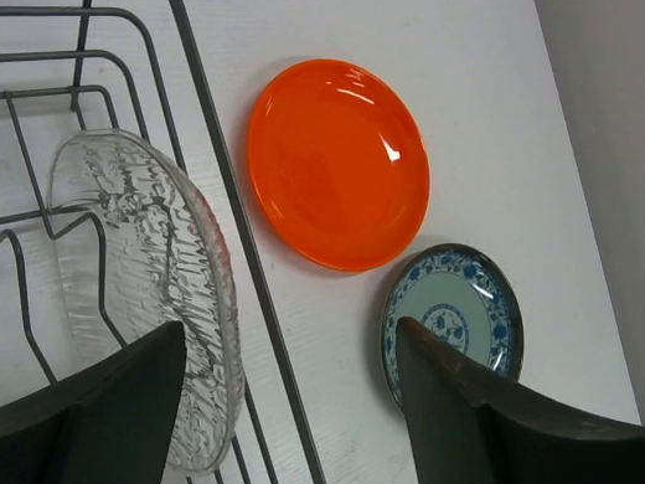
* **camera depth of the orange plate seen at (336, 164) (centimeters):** 36.0
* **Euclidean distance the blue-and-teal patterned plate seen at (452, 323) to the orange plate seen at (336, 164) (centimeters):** 15.8
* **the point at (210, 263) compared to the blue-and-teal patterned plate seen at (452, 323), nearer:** point at (210, 263)
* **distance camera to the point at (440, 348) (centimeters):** 11.3
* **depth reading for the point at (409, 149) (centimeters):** 38.6
